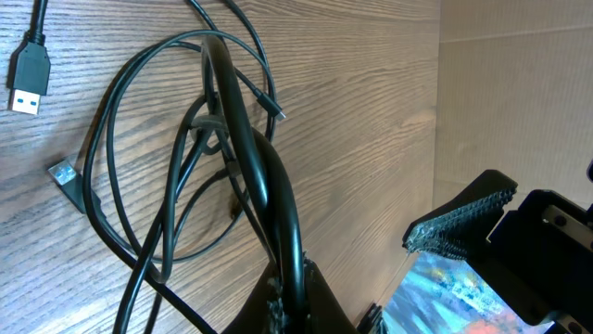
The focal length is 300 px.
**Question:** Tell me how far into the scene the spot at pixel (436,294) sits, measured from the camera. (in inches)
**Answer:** 40.8

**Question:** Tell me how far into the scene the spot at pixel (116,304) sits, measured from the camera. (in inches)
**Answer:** 9.3

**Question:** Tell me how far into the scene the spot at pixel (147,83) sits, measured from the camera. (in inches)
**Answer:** 9.2

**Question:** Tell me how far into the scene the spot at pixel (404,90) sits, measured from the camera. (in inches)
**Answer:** 24.8

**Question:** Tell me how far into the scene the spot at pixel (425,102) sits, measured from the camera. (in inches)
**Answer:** 29.4

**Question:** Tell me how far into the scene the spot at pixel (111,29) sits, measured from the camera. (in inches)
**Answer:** 8.2

